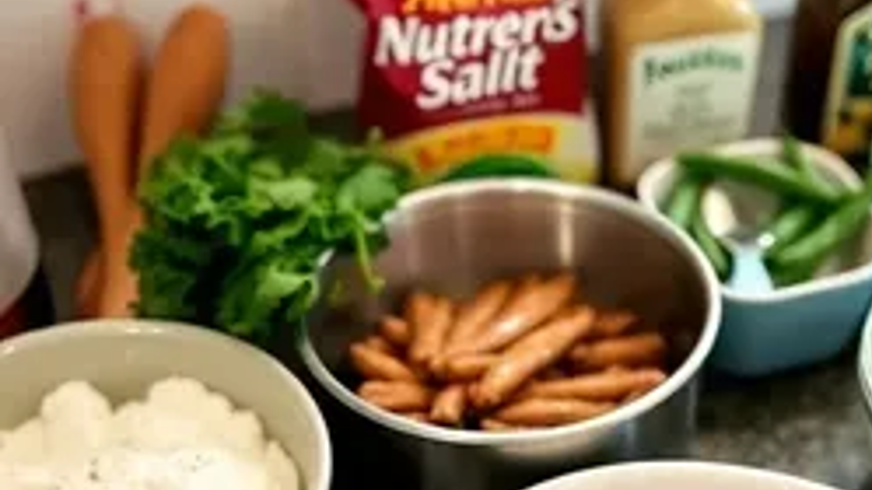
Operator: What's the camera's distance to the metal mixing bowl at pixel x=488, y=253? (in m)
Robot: Roughly 0.874 m.
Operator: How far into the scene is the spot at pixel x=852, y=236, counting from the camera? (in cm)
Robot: That's 90.2 cm.
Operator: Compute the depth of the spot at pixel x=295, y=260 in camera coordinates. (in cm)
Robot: 79.1 cm or so.
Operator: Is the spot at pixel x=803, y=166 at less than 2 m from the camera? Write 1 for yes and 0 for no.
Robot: 1
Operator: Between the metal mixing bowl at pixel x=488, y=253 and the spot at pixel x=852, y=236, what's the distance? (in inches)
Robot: Roughly 5.8 in.
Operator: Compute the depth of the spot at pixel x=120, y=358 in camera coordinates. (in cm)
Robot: Estimated at 79.8 cm.
